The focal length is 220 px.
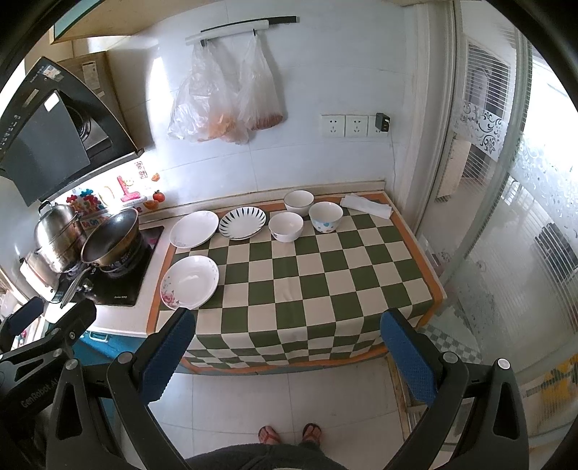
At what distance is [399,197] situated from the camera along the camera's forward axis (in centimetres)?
83.4

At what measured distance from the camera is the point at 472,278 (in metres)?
0.547

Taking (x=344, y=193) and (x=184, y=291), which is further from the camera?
(x=344, y=193)

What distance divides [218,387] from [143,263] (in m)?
0.837

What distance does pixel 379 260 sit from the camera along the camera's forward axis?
651mm

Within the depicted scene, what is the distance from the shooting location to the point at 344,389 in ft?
3.334

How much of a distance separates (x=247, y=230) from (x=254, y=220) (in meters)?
0.057

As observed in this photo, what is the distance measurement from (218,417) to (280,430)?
350 mm

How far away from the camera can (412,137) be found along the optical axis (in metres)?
0.642

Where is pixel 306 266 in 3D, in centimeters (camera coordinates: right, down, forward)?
(5.0, 6.2, 66.3)

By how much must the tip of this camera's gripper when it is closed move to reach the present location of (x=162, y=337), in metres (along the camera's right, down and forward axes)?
(-0.053, 0.001, -0.054)

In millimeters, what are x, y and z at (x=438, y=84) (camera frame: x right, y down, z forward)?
(459, -498, 441)

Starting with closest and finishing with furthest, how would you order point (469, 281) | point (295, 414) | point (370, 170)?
1. point (469, 281)
2. point (370, 170)
3. point (295, 414)

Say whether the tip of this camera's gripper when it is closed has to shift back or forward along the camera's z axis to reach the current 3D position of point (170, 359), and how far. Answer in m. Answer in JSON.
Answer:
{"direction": "back", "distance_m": 0.054}

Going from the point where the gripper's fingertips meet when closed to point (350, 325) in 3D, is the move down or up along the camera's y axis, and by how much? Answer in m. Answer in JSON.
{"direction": "down", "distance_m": 0.167}

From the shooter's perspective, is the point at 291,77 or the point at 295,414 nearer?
the point at 291,77

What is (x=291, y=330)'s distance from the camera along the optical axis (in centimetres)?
53.1

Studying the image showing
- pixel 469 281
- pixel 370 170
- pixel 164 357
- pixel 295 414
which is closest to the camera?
pixel 164 357

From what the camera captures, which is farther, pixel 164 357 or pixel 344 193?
pixel 344 193

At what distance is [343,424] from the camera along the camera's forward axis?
874mm

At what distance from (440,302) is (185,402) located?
1.384 m

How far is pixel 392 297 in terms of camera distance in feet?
1.838

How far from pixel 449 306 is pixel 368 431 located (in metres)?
0.769

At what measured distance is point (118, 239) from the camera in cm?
73.9

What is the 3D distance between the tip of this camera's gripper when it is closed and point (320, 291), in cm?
48.6

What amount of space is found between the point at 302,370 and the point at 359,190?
96.5 centimetres

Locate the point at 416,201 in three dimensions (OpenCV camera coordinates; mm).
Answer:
(499, -173, 769)
